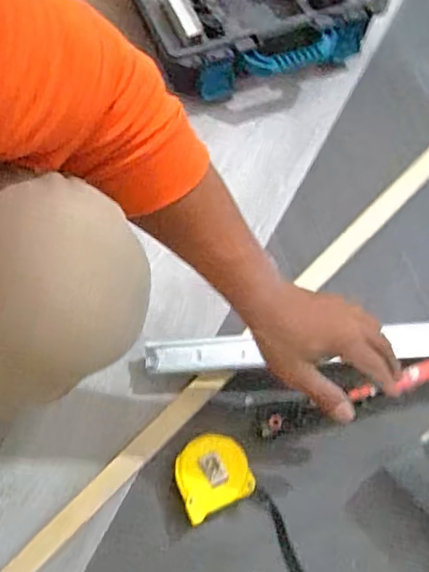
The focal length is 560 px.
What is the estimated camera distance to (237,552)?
1.908 ft

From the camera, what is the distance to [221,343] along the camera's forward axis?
25.18 inches

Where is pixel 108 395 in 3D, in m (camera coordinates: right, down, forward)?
(-0.125, 0.130, 0.639)

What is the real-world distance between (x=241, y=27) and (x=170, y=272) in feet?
1.200

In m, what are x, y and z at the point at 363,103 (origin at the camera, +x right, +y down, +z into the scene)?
(0.219, -0.268, 0.873)

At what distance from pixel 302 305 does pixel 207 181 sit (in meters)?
0.136

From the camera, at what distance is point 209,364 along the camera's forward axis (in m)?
0.633

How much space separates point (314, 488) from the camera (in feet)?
2.039

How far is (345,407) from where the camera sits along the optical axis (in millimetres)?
508

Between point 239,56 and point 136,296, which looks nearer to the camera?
point 136,296

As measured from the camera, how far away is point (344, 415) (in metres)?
0.508

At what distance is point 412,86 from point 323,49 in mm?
162

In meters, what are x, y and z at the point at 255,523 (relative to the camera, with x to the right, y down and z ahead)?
(0.043, 0.258, 0.593)

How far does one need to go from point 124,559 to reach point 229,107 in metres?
0.616

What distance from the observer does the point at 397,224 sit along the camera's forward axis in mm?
845

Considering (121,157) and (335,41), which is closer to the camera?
(121,157)

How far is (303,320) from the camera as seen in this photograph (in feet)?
1.596

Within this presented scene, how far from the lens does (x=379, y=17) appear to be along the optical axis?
2.706 ft

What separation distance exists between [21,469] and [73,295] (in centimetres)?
34.6

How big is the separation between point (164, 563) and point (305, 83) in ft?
2.230

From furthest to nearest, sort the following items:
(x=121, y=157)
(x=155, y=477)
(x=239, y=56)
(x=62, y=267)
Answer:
(x=239, y=56) > (x=155, y=477) > (x=121, y=157) > (x=62, y=267)

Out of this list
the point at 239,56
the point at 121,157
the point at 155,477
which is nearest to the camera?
the point at 121,157
